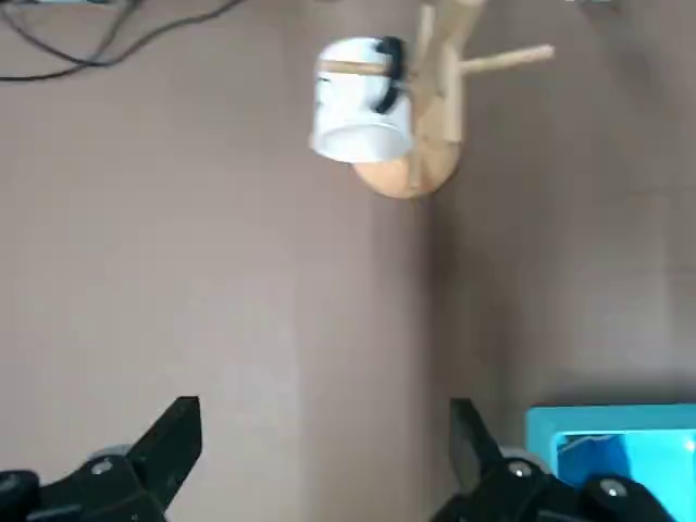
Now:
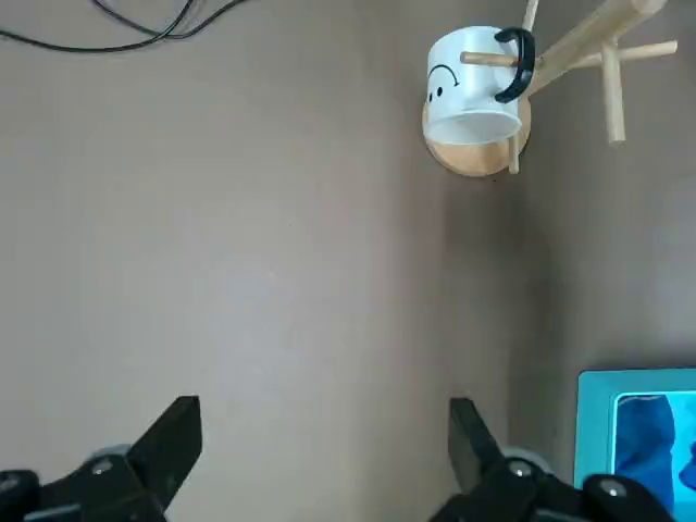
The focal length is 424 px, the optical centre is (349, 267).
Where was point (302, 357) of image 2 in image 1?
[226, 388]
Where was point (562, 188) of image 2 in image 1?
[497, 210]
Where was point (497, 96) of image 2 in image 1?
[377, 107]
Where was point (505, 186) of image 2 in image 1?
[432, 208]
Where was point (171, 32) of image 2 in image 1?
[97, 59]
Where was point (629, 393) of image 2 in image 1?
[571, 432]
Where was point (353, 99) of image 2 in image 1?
[278, 122]
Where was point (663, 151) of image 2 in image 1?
[602, 171]
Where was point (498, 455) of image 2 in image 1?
on the gripper
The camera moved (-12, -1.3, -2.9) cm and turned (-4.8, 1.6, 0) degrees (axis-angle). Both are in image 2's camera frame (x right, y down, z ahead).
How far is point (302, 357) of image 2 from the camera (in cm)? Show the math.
Same point in image 1: (226, 388)
Lens distortion: small
Without the rotation = (226, 388) rotated by (4.8, -1.6, 0) degrees = (216, 351)
Parallax in x = 216 - 302 = -86 px
Pixels from centre = 216 - 349 = -133 px
Depth = (focal length × move right - pixels from centre × move ahead) / parallax = (424 × (-12) - (-133) × (-2.9)) / (-86) = (-5088 - 385.7) / (-86) = -5473.7 / (-86) = 63.6 cm
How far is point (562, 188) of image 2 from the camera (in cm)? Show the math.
Same point in image 1: (497, 210)
Lens distortion: small
Without the rotation = (497, 210) rotated by (4.8, -1.6, 0) degrees = (486, 174)
Parallax in x = 486 - 562 = -76 px
Pixels from centre = 486 - 349 = 137 px
Depth = (focal length × move right - pixels from centre × move ahead) / parallax = (424 × (-12) - 137 × (-2.9)) / (-76) = (-5088 - (-397.3)) / (-76) = -4690.7 / (-76) = 61.7 cm
